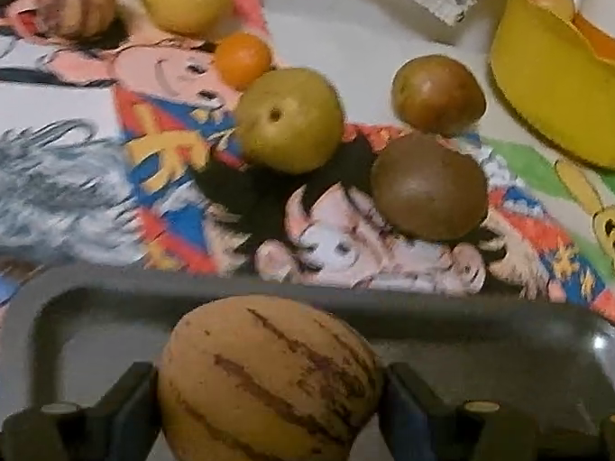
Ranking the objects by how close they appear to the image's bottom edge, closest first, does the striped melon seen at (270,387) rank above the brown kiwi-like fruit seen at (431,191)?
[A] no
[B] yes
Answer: B
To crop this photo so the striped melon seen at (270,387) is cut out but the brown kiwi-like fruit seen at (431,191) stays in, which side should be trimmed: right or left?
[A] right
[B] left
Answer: B
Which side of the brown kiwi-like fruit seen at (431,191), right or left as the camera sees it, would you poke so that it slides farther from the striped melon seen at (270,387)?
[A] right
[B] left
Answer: B
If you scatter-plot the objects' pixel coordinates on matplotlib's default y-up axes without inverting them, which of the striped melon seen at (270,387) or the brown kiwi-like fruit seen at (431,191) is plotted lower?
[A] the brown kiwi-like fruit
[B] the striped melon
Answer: A
